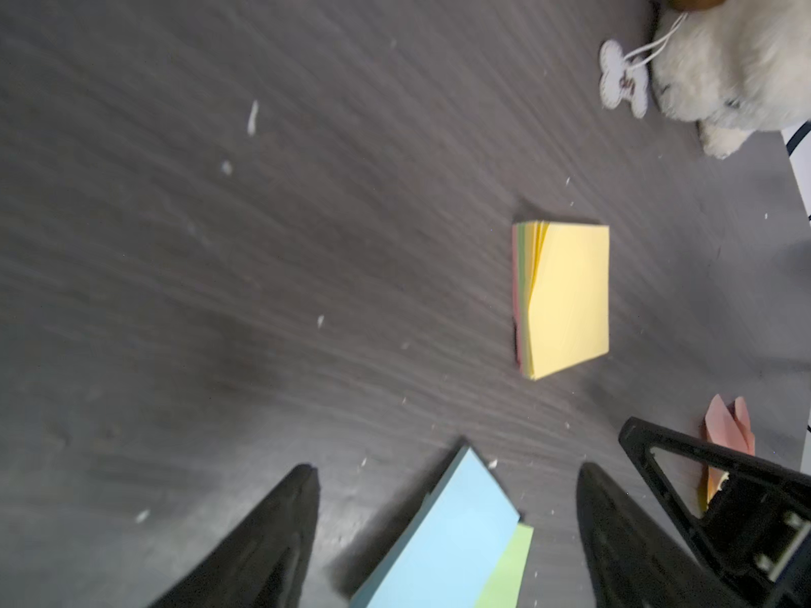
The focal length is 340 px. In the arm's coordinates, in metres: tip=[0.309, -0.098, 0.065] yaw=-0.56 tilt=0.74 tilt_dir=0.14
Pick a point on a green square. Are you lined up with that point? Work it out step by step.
Green square: pixel (507, 574)
Going straight down, the gripper lands at: (369, 425)
Gap right in the picture ≈ 0.071 m
Gap up in the picture ≈ -0.084 m
Picture right, in the arm's axes = (cos(yaw), sin(yaw)) = (cos(-0.56), sin(-0.56)) = (0.847, -0.531)
Picture up, in the arm's axes = (-sin(yaw), cos(yaw)) = (0.531, 0.847)
Move = gap right × picture right + gap up × picture up = 0.071 × (0.847, -0.531) + (-0.084) × (0.531, 0.847) = (0.016, -0.109) m
Target = tip + move = (0.309, -0.098) + (0.016, -0.109) = (0.325, -0.207) m
Distance to move = √(0.016² + (-0.109)²) = 0.110 m
Lined up (within 0.02 m)? 0.110 ≥ 0.02, so no
